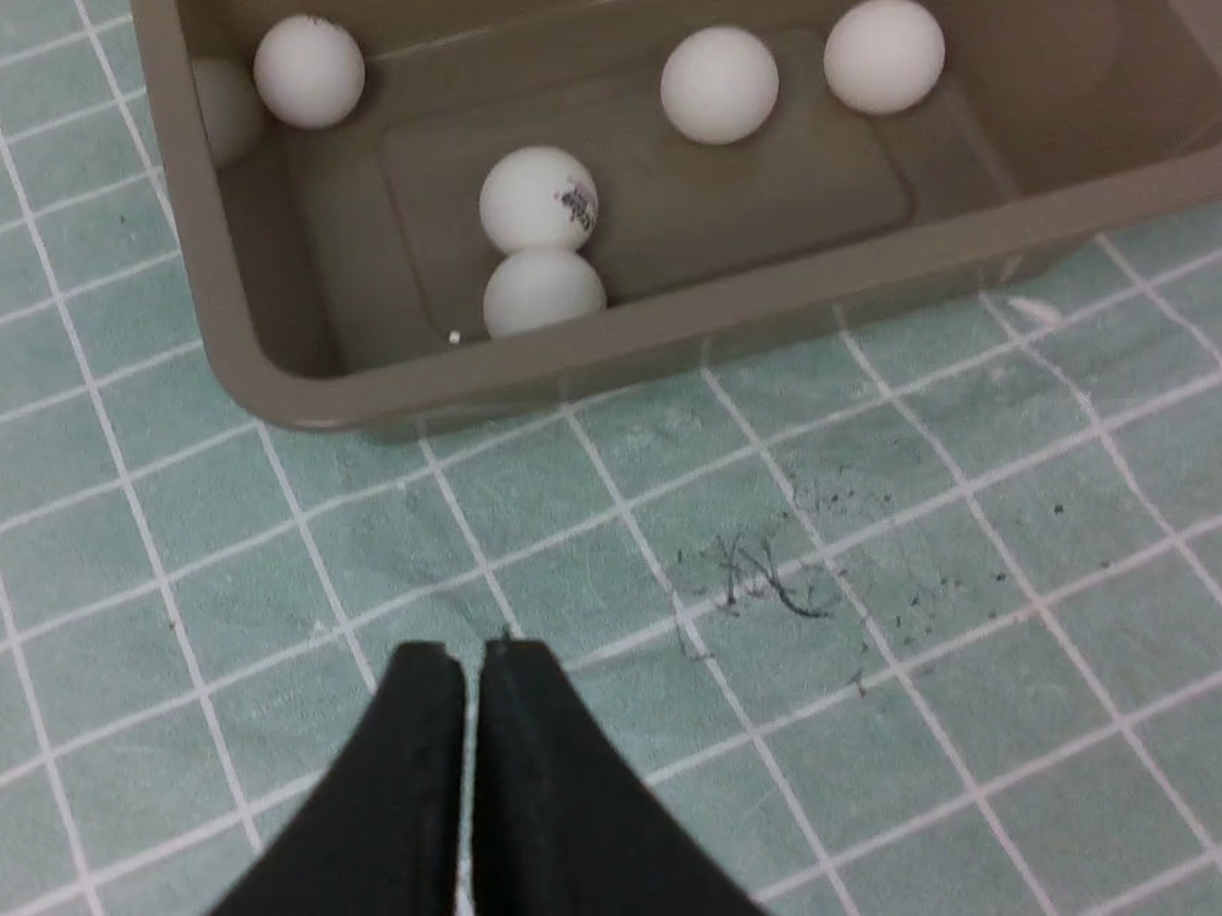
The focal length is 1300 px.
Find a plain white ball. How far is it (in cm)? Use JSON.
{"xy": [886, 45], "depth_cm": 44.1}
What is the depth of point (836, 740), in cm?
36.9
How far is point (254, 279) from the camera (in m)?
0.36
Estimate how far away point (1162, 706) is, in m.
0.37
